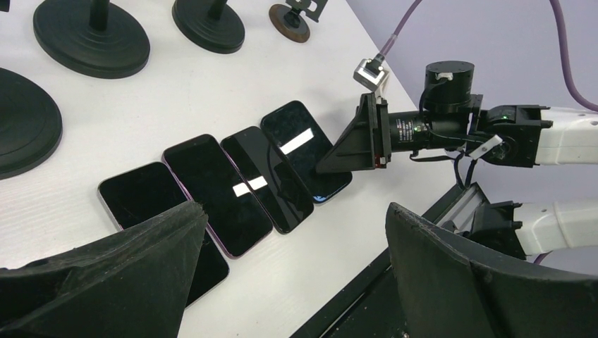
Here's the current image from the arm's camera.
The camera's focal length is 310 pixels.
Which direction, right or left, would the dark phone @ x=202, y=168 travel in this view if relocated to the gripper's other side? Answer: right
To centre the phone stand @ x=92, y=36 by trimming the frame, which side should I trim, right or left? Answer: right
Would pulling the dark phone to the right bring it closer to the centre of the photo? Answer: yes
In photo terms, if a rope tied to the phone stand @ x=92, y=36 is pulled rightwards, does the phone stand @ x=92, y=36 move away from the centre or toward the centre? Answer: toward the centre
